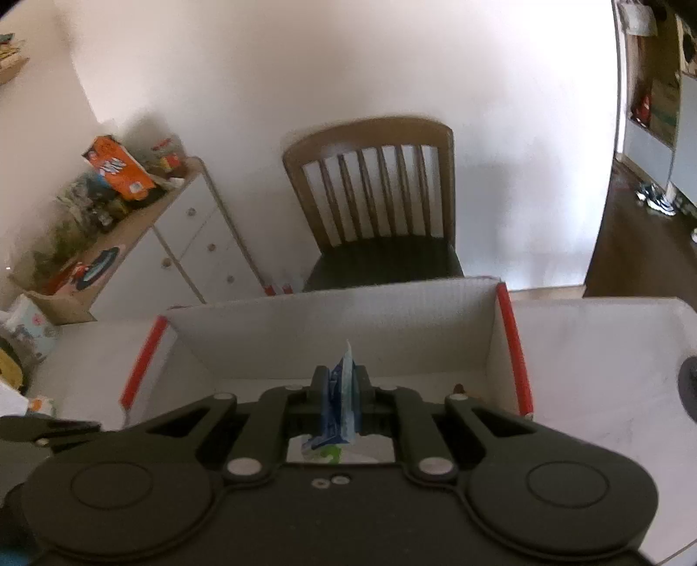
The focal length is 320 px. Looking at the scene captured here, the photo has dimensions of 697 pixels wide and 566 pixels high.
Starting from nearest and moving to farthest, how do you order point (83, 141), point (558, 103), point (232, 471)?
point (232, 471)
point (558, 103)
point (83, 141)

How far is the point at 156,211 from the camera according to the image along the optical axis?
73.8 cm

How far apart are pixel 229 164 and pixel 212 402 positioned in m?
0.990

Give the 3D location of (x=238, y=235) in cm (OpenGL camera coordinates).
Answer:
(-36.7, 22.2, -110.4)

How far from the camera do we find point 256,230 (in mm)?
1092

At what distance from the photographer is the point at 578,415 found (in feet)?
0.679

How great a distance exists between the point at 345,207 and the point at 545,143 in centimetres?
63.6

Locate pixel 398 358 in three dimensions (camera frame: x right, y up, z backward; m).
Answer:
(0.047, -0.050, -0.263)

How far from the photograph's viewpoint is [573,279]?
1.048 metres

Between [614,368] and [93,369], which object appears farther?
[93,369]

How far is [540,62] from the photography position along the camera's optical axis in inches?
21.51

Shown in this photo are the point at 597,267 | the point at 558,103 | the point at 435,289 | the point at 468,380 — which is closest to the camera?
the point at 435,289

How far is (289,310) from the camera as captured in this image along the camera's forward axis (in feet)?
0.778

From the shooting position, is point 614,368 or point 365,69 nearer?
point 614,368

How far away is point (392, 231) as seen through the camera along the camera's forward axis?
3.161 feet

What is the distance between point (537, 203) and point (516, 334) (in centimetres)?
92.6

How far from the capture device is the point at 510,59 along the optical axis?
0.567m

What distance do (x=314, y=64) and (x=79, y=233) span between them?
781mm

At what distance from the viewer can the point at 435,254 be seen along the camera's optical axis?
879 millimetres

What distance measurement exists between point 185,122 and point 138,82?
0.758ft

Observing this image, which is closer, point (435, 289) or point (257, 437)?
point (257, 437)

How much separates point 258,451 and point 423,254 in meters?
0.880

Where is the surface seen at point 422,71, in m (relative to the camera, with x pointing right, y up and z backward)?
(0.203, 0.565, -0.649)
